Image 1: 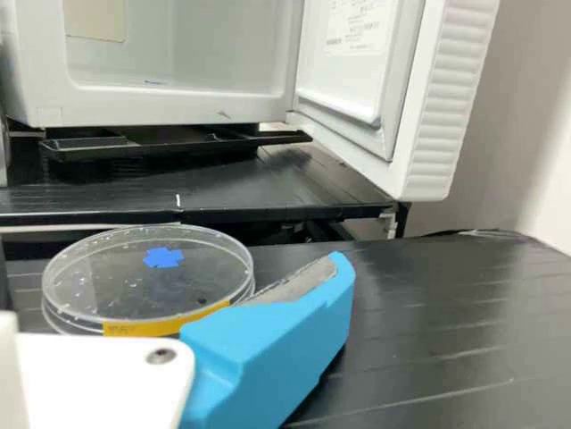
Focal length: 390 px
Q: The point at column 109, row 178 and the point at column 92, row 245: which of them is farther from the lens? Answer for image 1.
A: the point at column 109, row 178
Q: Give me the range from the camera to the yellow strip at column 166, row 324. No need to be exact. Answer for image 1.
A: 6 inches
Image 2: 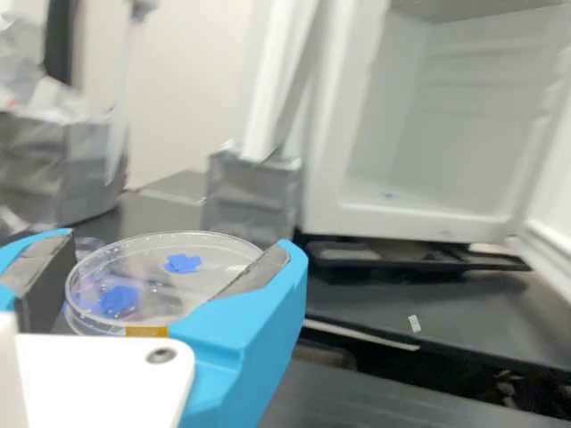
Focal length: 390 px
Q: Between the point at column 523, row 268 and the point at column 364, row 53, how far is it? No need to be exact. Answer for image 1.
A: 7 inches
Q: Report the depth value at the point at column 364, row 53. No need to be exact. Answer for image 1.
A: 12 inches
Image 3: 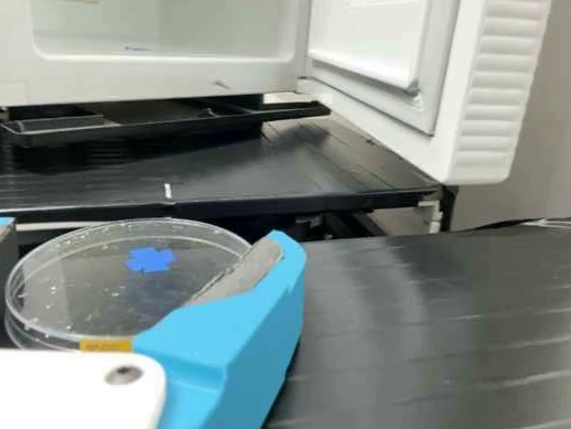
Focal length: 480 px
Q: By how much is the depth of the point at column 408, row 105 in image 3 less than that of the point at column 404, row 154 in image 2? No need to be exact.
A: 17 inches
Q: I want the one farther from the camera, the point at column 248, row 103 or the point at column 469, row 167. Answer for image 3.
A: the point at column 248, row 103
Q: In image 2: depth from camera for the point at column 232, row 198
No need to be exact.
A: 15 inches
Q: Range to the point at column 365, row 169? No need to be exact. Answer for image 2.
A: 29 inches
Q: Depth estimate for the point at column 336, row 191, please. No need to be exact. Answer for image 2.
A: 16 inches
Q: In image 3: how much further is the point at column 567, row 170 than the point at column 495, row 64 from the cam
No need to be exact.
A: 4 inches
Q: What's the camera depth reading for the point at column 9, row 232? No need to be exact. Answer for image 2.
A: 15 inches
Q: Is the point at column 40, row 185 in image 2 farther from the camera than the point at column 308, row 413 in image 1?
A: yes
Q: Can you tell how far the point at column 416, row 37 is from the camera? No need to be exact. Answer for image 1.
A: 9 inches
